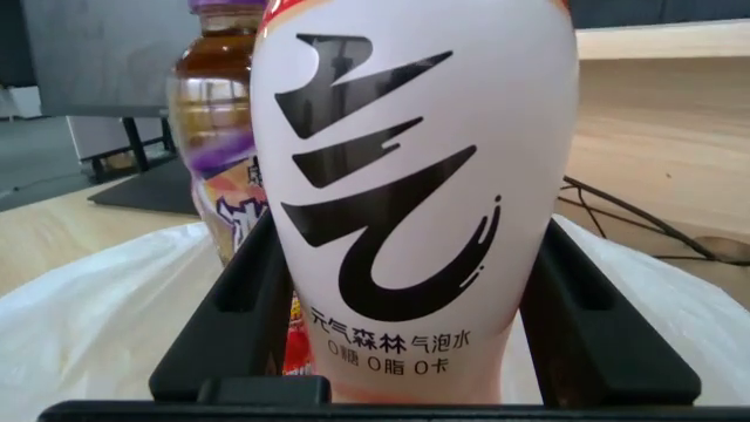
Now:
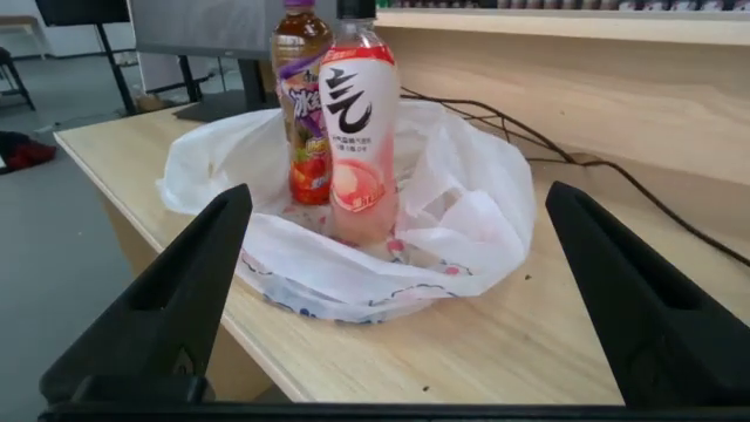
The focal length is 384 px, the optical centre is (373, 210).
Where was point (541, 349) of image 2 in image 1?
out of view
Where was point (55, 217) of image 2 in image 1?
out of view
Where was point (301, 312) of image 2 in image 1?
out of view
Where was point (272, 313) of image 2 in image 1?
out of view
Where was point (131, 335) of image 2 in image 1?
on the gripper
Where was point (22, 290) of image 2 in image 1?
out of view
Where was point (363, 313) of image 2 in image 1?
out of view
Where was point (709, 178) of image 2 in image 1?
out of view
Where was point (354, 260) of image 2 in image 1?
out of view
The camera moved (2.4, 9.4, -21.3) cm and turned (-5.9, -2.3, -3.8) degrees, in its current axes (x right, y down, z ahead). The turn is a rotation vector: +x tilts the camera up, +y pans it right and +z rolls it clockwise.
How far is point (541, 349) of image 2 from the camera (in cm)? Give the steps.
Same point in image 1: out of view, so can't triangulate
Estimated depth ~ 26.1 cm
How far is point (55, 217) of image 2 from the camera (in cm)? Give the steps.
Same point in image 1: out of view, so can't triangulate
Estimated depth ~ 228.3 cm
